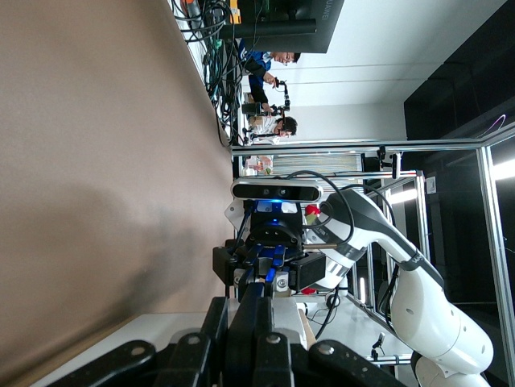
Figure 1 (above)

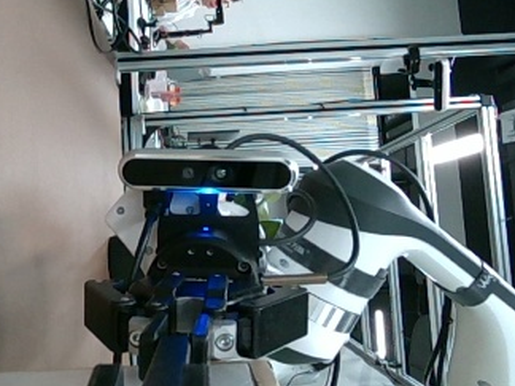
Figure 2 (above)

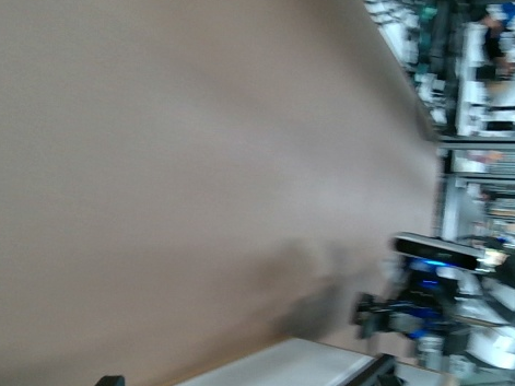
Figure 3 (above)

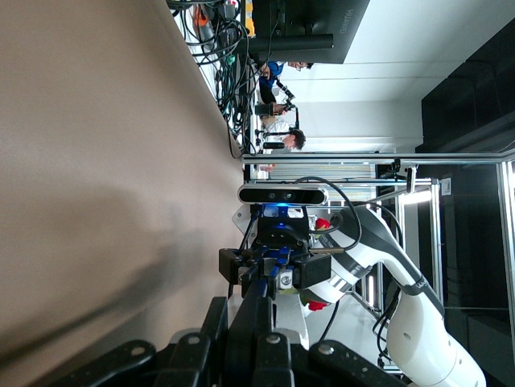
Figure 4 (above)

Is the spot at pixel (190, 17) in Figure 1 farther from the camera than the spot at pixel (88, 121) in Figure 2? No
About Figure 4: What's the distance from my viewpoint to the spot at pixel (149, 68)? 16.6 inches
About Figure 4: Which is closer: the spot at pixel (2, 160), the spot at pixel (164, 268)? The spot at pixel (2, 160)
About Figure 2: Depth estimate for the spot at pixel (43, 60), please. 28.1 inches
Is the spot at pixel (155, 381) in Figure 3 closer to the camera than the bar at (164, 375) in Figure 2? No
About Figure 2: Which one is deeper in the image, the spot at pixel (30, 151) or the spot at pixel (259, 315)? The spot at pixel (30, 151)
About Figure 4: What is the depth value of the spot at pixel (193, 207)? 25.3 inches
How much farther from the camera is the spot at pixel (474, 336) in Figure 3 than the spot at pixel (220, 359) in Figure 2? 7.1 inches
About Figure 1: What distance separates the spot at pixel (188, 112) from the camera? 27.2 inches
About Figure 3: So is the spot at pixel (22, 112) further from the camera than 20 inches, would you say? No
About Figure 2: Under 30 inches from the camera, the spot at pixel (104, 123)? No
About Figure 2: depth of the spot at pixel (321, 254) 22.5 inches
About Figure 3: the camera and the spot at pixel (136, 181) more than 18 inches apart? No
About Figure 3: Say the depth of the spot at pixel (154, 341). 13.6 inches
